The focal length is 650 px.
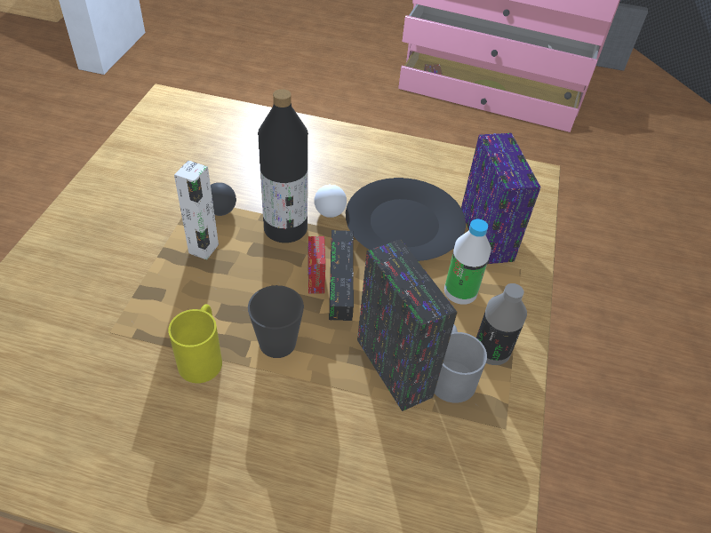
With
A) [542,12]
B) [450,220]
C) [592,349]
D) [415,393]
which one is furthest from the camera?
[542,12]

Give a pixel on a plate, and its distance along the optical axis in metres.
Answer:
(406, 217), 1.350 metres

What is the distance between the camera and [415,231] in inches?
52.08

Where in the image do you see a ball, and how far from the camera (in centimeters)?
(222, 198), 127.8 centimeters

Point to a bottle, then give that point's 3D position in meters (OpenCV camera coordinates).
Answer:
[283,171], at (-0.127, -0.169, 1.149)

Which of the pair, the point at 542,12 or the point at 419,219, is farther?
the point at 542,12

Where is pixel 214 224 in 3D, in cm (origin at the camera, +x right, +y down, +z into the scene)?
(-26.5, -7.9, 122.3)

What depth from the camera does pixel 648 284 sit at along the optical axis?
2295mm

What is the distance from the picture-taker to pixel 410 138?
5.056 feet

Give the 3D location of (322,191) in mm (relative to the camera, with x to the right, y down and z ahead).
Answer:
(-67, -151, 1302)

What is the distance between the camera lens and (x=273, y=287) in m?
1.08

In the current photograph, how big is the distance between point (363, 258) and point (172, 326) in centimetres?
40.8

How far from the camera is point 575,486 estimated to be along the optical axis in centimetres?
177.4

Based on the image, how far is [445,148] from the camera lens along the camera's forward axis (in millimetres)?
1522

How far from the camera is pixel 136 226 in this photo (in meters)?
1.29

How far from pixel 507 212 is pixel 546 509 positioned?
95.2 centimetres

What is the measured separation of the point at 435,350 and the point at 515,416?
21.3 centimetres

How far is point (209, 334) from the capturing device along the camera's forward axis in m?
1.07

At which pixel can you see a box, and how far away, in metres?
[341,275], 1.182 metres

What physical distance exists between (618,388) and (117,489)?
5.129 feet

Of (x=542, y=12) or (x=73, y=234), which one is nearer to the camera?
(x=73, y=234)
